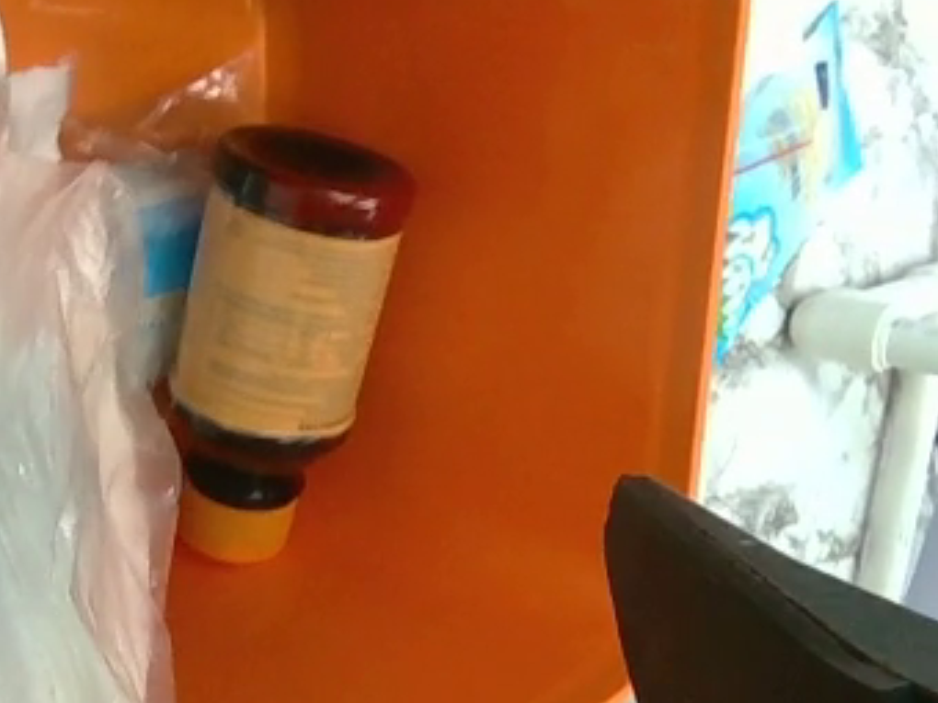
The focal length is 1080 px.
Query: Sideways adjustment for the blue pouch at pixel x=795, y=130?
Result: Probably 21.5 centimetres right.
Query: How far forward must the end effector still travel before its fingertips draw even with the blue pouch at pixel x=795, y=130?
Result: Close to 30.6 centimetres.
